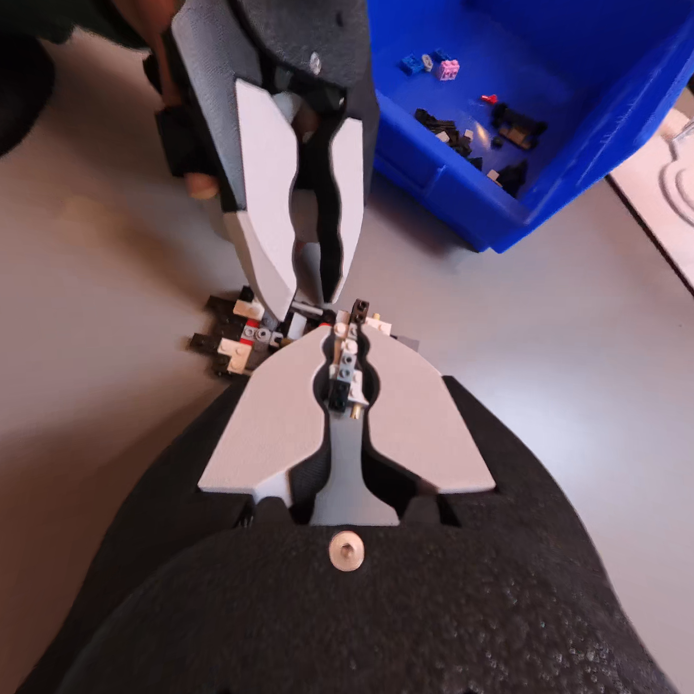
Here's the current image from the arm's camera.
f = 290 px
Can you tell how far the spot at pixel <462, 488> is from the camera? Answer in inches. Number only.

2.5

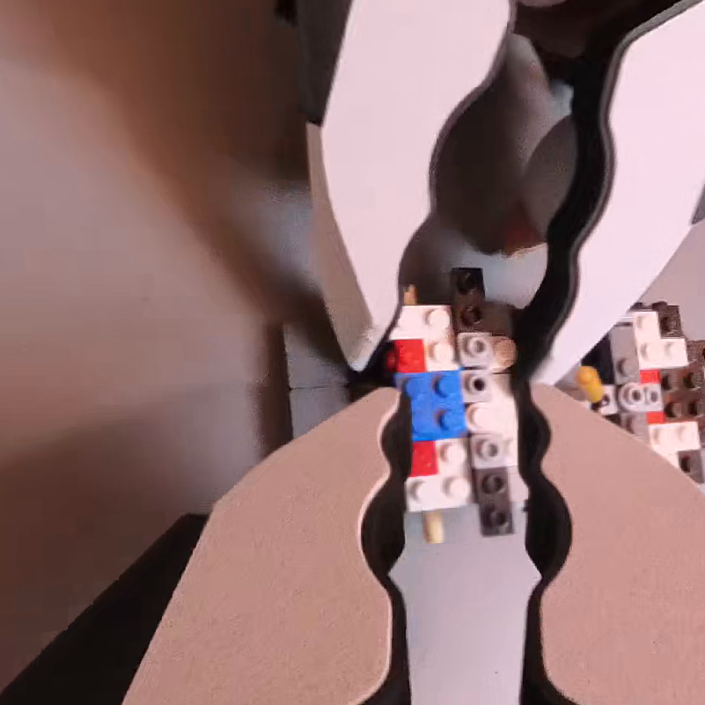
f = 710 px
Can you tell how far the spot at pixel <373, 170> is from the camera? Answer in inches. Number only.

5.6

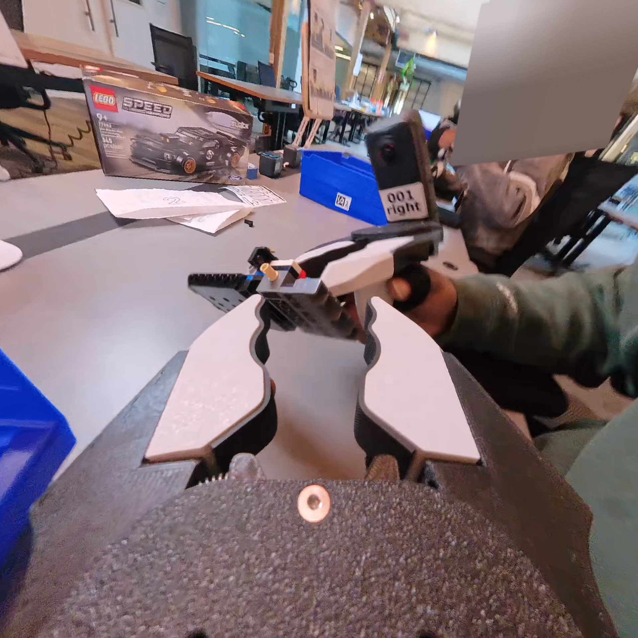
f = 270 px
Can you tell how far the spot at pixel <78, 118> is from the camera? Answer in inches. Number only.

116.8

